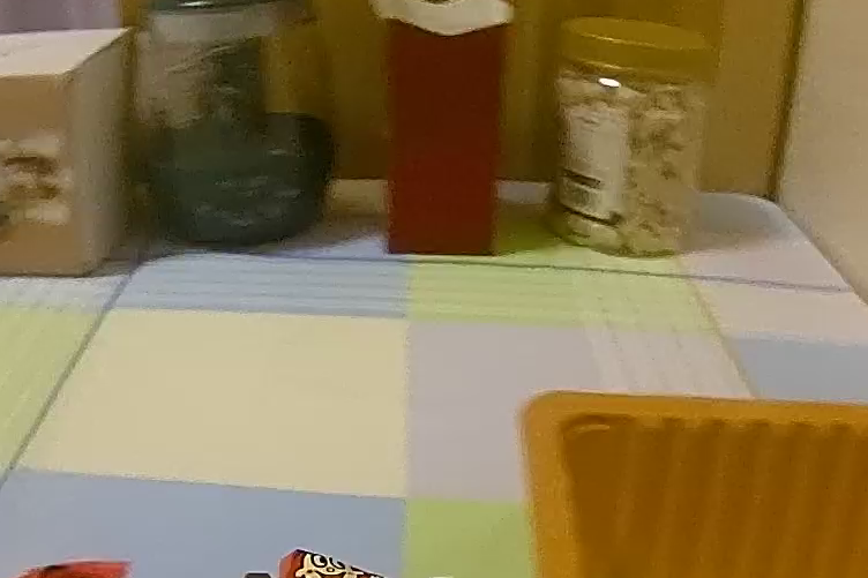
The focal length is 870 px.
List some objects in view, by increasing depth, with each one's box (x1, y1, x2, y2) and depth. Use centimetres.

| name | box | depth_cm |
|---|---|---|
| dark red box | [387, 21, 509, 255] | 46.8 |
| clear jar | [552, 18, 714, 255] | 47.6 |

